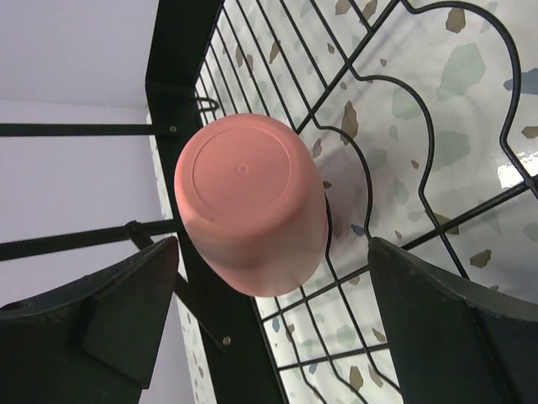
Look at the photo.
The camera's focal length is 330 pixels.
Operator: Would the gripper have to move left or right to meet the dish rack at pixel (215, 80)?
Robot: Left.
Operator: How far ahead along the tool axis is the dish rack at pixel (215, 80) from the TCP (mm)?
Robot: Around 244 millimetres to go.
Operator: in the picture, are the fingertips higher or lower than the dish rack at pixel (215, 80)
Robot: In the picture, the fingertips appear lower than the dish rack at pixel (215, 80).
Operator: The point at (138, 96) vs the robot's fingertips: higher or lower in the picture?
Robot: In the picture, the point at (138, 96) appears higher than the robot's fingertips.
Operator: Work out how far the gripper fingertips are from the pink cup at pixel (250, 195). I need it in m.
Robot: Something like 0.035 metres.
